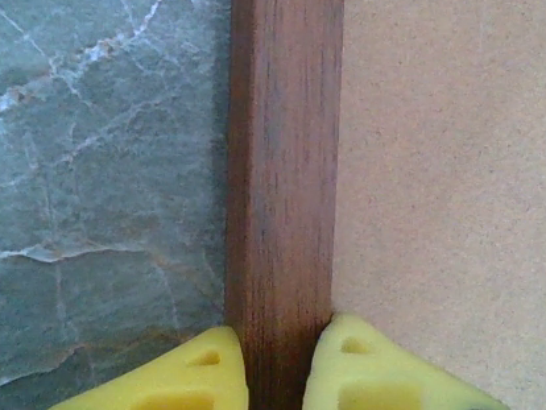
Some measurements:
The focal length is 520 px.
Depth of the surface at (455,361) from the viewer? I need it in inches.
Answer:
4.6
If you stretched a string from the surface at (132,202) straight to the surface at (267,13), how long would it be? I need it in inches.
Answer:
1.5
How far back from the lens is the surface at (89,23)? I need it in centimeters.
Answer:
8.3
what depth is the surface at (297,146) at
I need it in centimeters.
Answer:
8.3
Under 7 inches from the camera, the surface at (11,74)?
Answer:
Yes.
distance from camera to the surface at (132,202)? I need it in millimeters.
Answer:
90
